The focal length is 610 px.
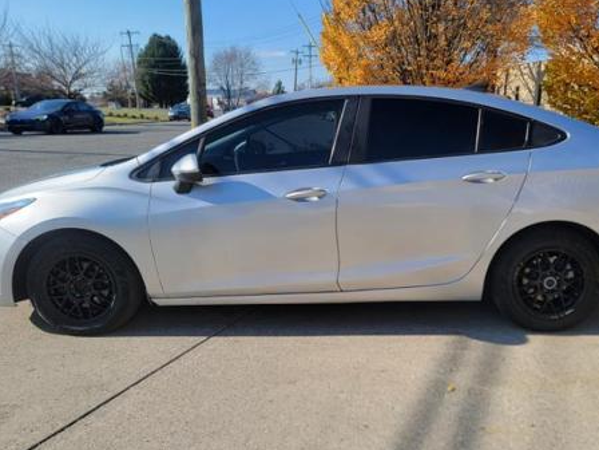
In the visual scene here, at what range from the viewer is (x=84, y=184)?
4127 millimetres

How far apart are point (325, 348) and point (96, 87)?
75677 millimetres

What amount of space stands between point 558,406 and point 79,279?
10.1ft

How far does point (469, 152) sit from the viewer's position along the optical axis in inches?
150

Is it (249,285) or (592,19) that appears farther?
(592,19)

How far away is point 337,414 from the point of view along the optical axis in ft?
10.0

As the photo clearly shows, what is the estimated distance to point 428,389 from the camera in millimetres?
3235

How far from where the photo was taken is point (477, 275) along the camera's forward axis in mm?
3823

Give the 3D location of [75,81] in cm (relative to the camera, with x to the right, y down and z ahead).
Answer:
(-2285, -1470, 6414)

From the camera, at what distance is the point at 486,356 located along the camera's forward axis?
3.60 metres

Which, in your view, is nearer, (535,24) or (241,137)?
(241,137)

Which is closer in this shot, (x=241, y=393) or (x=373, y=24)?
(x=241, y=393)

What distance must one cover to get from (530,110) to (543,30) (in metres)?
7.78

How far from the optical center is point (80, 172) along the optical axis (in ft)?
14.5

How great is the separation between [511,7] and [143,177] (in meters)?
7.74

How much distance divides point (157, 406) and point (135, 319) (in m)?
1.36

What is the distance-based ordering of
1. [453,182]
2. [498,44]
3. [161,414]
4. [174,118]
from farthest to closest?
1. [174,118]
2. [498,44]
3. [453,182]
4. [161,414]

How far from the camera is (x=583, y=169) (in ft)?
12.1

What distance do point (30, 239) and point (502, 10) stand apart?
8.15m

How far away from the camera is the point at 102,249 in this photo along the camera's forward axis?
404cm

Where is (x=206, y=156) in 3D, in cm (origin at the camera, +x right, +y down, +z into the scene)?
(-60, -45, 403)

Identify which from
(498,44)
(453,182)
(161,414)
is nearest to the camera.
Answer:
(161,414)

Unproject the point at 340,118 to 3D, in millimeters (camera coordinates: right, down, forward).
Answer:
(268, -692, 3954)
